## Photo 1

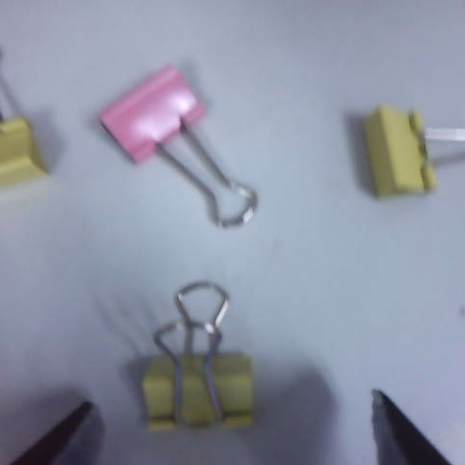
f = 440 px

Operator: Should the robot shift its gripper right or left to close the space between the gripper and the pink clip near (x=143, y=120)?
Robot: left
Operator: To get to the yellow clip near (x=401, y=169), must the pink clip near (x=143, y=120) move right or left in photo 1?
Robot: right
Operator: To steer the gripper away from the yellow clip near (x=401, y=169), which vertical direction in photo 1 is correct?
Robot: down
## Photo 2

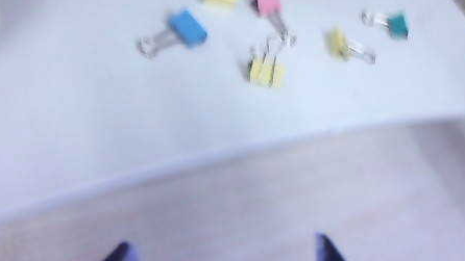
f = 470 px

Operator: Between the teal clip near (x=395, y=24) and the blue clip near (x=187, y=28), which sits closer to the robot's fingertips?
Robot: blue clip
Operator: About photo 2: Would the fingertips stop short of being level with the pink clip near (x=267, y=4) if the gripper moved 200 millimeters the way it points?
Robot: Yes.
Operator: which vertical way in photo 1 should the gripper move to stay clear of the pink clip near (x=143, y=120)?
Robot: down
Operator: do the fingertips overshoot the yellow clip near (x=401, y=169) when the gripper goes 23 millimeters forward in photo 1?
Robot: No.
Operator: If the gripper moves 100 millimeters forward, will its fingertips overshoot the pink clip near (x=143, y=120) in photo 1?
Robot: Yes.
